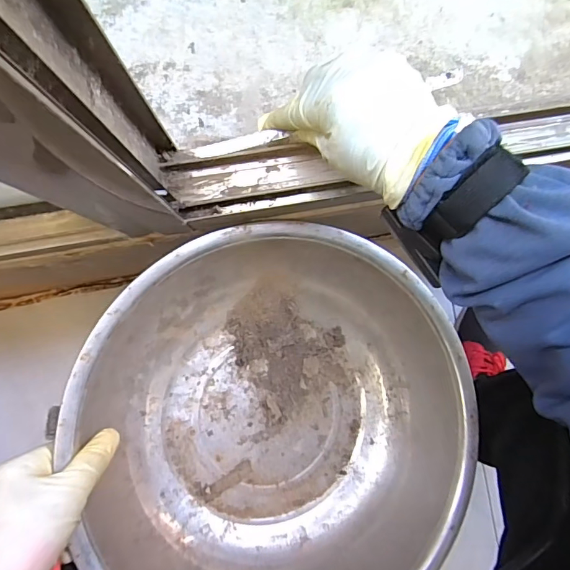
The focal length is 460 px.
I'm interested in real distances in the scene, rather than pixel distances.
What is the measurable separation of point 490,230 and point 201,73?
2.112 ft

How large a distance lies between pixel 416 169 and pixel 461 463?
29.3cm

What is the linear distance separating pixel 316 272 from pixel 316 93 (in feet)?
0.645

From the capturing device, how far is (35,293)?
71.7 cm

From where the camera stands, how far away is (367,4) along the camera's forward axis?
30.17 inches

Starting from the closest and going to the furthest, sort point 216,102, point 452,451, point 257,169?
point 257,169 → point 452,451 → point 216,102

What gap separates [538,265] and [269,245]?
241 mm

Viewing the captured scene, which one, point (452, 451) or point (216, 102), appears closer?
point (452, 451)

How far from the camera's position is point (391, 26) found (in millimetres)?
767

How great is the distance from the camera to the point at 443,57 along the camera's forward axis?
76.2cm

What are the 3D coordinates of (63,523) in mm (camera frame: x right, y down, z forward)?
(-142, 153, 309)

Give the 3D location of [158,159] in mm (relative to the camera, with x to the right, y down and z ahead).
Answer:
(-101, -101, 367)

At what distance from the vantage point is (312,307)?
1.618 ft

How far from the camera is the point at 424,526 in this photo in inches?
16.52

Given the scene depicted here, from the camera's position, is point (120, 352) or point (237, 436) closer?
point (120, 352)

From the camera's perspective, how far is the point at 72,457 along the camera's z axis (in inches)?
13.51

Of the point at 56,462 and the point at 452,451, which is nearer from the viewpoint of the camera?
the point at 56,462

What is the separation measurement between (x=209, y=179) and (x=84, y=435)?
0.222 metres

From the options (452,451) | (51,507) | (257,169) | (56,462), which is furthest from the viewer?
(452,451)

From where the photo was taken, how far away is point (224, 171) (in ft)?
1.254

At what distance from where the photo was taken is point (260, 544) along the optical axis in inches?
17.74

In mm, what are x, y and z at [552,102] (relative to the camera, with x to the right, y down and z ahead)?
(242, -165, 394)

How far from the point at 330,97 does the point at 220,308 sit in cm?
25.0
